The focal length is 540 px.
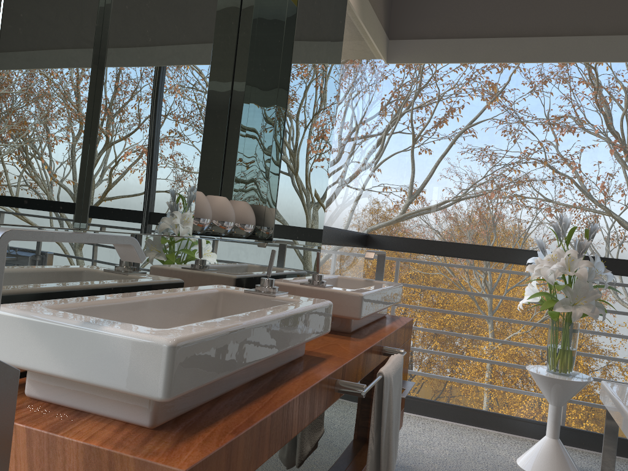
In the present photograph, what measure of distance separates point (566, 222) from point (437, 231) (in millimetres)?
31267

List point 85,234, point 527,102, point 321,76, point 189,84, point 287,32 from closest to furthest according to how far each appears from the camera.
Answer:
point 85,234, point 189,84, point 287,32, point 321,76, point 527,102

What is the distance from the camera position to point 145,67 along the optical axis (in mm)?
1225

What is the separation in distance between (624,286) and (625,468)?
3579mm

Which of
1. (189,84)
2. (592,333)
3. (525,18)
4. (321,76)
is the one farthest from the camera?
(592,333)

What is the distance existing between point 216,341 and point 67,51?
0.63 metres

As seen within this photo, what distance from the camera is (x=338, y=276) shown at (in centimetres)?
248

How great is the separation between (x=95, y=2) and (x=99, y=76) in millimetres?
145

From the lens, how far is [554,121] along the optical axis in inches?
498

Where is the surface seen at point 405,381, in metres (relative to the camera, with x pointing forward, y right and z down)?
(2.28, 0.38, 0.63)

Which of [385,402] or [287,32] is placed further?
[287,32]

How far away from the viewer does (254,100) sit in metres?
2.04

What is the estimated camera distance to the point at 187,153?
1414 millimetres

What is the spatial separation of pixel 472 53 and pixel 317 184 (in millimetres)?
1558

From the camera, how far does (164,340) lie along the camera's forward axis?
749 millimetres

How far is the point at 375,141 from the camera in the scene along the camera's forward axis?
5381mm

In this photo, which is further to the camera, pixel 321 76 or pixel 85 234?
pixel 321 76

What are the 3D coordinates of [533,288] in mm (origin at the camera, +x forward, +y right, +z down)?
(2756, 1111, 296)

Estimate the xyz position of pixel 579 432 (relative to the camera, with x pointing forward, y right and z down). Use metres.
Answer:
(3.06, 1.50, 1.14)

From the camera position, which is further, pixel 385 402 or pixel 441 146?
pixel 441 146

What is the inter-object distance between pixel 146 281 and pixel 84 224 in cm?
27

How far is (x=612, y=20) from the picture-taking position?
3.08 metres

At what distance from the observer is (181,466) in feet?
2.28
